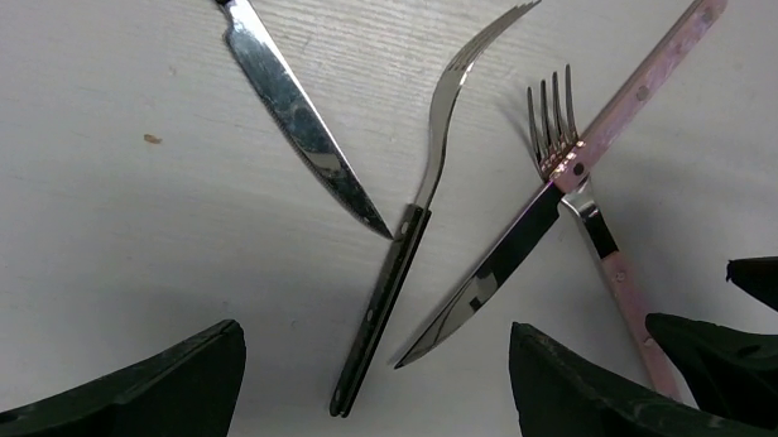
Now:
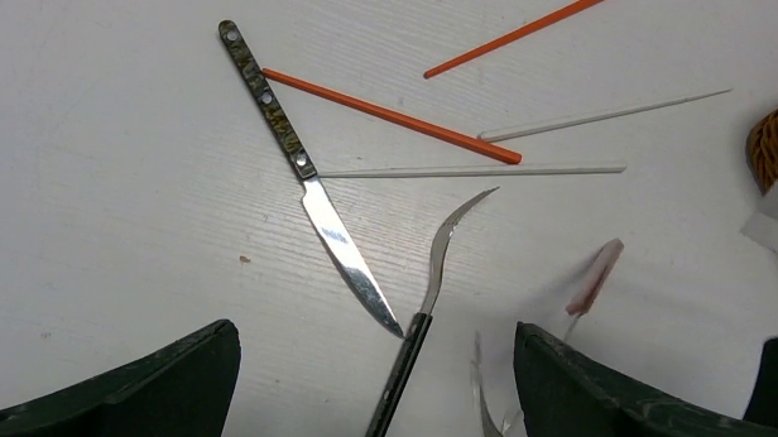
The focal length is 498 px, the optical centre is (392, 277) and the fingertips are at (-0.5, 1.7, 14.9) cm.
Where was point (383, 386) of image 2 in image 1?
[366, 302]
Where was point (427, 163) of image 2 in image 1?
out of view
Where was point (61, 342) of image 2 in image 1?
out of view
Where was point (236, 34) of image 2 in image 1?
out of view
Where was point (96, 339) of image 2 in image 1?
out of view
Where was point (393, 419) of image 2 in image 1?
[379, 345]
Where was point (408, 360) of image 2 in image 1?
[398, 273]
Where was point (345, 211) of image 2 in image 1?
[296, 53]
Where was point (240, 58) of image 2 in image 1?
out of view
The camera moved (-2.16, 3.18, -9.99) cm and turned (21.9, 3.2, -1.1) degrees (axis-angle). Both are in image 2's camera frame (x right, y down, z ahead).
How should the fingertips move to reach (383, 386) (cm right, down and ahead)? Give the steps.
Match in image 1: (366, 302)
Lens distortion: small
Corrected for the turn = (366, 302) rotated by (-21.9, -3.2, 1.1) degrees = (331, 507)
Parallax in y = 507 − 386 = 121 px
Pixels from centre = 507 − 277 = 230 px
Depth = (focal length × move down − pixels from centre × move ahead) ÷ parallax = (498 × 3.18 − 230 × (-9.99)) ÷ 121 = (1583.64 − (-2297.7)) ÷ 121 = 3881.34 ÷ 121 = 32.1 cm
Right of the camera = (x − centre x) × depth ÷ focal length = (383 − 392) × 32.1 ÷ 498 = -0.6 cm
Down from the camera = (y − centre y) × depth ÷ focal length = (386 − 277) × 32.1 ÷ 498 = 7.0 cm
From the fingertips = (right, down, depth) − fingertips = (-0.6, 7.0, 32.1) − (-0.5, 1.7, 14.9) = (-0.1, 5.3, 17.2) cm
Would closing now pinch that exact spot? no
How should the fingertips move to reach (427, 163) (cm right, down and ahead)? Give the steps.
Match in image 1: out of view, so can't triangulate
Depth ≈ 34.5 cm
Right of the camera = (x − centre x) × depth ÷ focal length = (427 − 392) × 34.5 ÷ 498 = 2.4 cm
Down from the camera = (y − centre y) × depth ÷ focal length = (163 − 277) × 34.5 ÷ 498 = -7.9 cm
From the fingertips = (right, down, depth) − fingertips = (2.4, -7.9, 34.5) − (-0.5, 1.7, 14.9) = (2.9, -9.6, 19.6) cm
Would closing now pinch that exact spot? no
